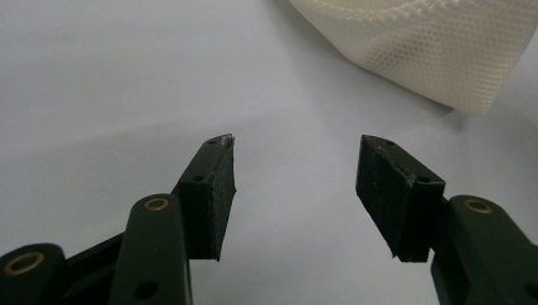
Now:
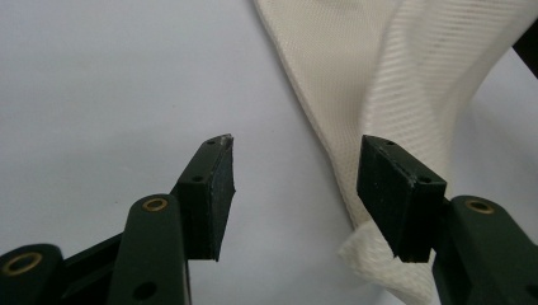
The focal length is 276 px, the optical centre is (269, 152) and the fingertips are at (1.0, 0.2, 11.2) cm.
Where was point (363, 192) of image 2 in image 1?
[364, 192]
